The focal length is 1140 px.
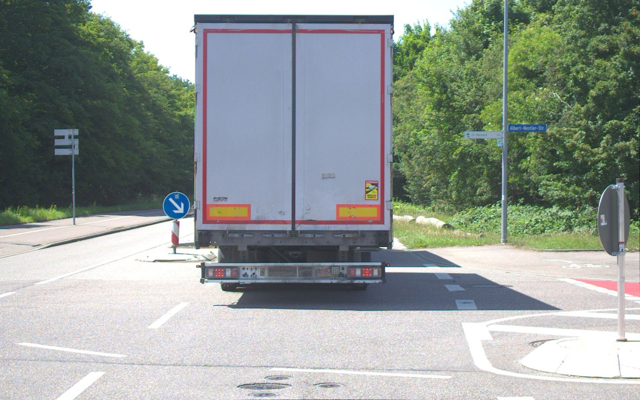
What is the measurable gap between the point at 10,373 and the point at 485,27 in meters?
47.3

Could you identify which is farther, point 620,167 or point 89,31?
point 89,31

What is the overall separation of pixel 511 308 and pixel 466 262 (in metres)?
10.1

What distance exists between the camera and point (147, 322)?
43.4ft

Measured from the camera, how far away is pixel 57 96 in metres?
67.9

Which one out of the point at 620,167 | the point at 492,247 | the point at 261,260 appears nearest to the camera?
the point at 261,260

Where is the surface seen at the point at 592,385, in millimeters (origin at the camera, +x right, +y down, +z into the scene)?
(2124, 1461, 8837)

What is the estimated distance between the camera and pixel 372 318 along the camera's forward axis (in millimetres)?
13641

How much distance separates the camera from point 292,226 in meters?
14.1

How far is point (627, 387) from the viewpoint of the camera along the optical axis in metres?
8.62

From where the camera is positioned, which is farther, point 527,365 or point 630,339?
point 630,339

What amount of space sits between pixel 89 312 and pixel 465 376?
21.1ft

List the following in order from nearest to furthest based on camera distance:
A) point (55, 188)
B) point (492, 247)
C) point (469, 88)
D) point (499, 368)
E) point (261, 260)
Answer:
point (499, 368) < point (261, 260) < point (492, 247) < point (469, 88) < point (55, 188)

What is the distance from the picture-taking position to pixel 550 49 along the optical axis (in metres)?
40.2

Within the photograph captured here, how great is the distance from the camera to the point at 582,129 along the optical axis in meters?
33.6

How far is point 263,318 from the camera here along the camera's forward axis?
45.0ft

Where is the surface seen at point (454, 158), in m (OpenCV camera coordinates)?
(7.38, -1.99, 61.59)

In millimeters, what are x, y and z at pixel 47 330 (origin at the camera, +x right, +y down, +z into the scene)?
(-2947, 1451, 12431)

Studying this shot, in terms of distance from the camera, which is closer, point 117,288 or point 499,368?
point 499,368

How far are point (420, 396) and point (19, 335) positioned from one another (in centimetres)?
530

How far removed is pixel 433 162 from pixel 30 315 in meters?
49.7

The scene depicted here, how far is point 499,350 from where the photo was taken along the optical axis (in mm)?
10674

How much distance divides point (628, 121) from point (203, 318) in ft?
70.3
